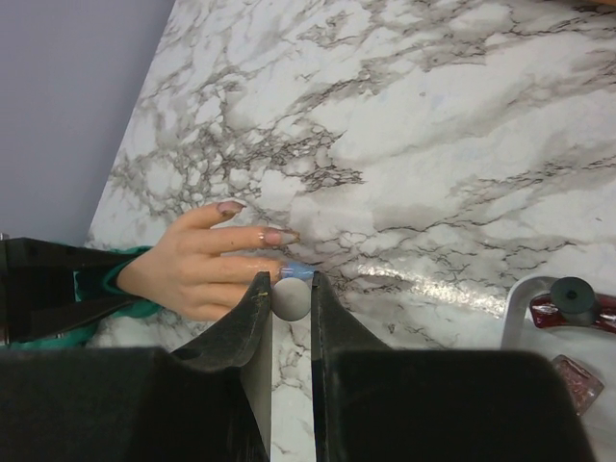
Q: Which is nearer to us in this shot, the spot at pixel (105, 223) or the spot at pixel (402, 69)?
a) the spot at pixel (105, 223)
b) the spot at pixel (402, 69)
A: b) the spot at pixel (402, 69)
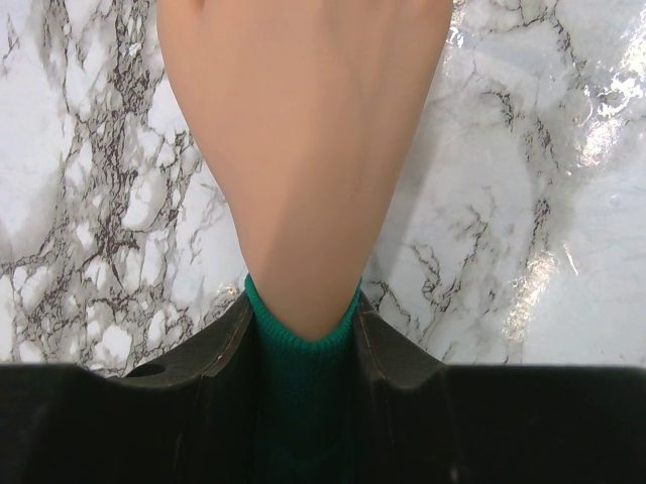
Q: Which is nearer to us in this shot, the spot at pixel (525, 136) or the spot at pixel (276, 150)?
a) the spot at pixel (525, 136)
b) the spot at pixel (276, 150)
A: b) the spot at pixel (276, 150)
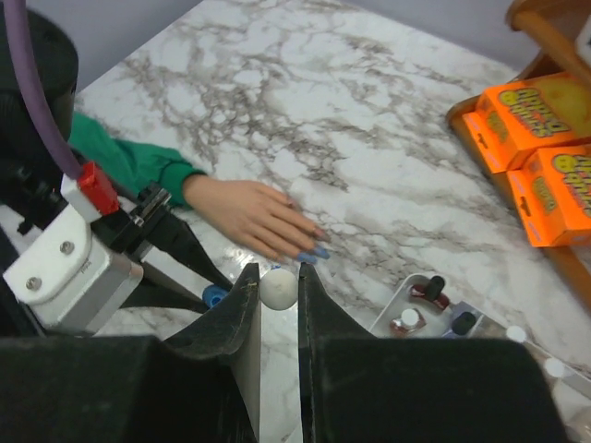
Q: Which is nearer to us in this shot, the spot at pixel (494, 312) or the spot at pixel (371, 48)?
a) the spot at pixel (371, 48)
b) the spot at pixel (494, 312)
A: b) the spot at pixel (494, 312)
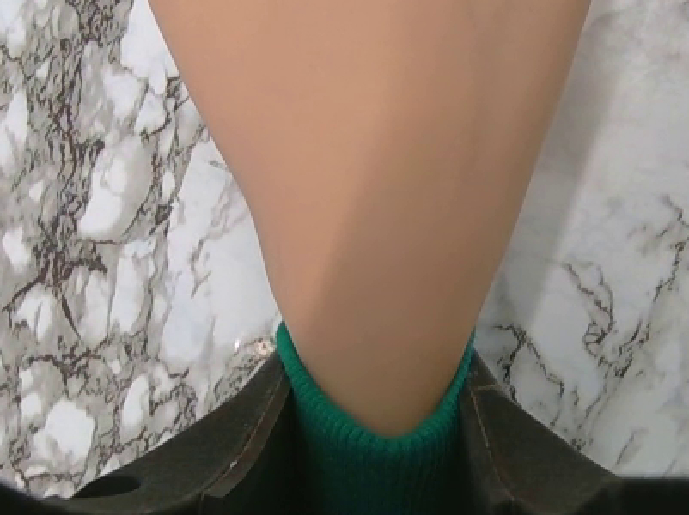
Q: Which is nearer to us in this shot, the spot at pixel (86, 11) or the spot at pixel (227, 0)?
a) the spot at pixel (86, 11)
b) the spot at pixel (227, 0)
A: b) the spot at pixel (227, 0)
